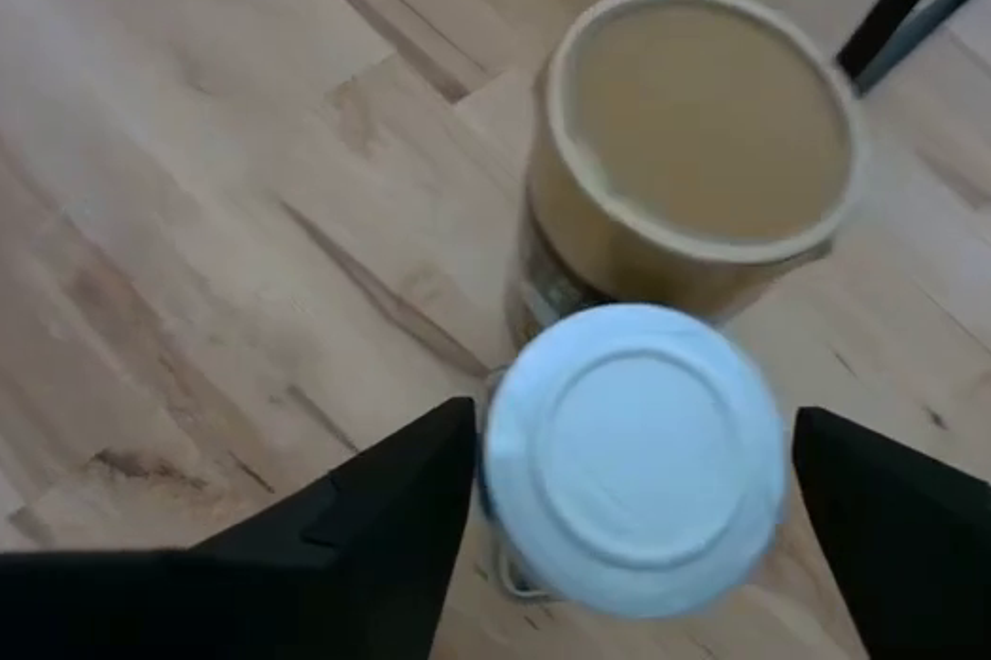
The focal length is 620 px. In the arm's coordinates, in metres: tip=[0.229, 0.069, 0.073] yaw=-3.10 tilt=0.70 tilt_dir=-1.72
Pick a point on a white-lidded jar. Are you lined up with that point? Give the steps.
White-lidded jar: at (634, 458)
Where the gripper would land if it went straight down: (640, 429)
Offset right in the picture ≈ -0.006 m
Offset up in the picture ≈ -0.008 m
Picture right, in the arm's axes = (cos(yaw), sin(yaw)) = (cos(-3.10), sin(-3.10)) = (-0.999, -0.042)
Picture up, in the arm's axes = (-sin(yaw), cos(yaw)) = (0.042, -0.999)
Move = offset right × picture right + offset up × picture up = -0.006 × (-0.999, -0.042) + (-0.008) × (0.042, -0.999) = (0.006, 0.008) m
Goal = tip + move = (0.229, 0.069) + (0.006, 0.008) = (0.235, 0.077) m
Length of the move = √(0.006² + 0.008²) = 0.010 m
Lined up (within 0.02 m)? 0.010 < 0.02, so yes
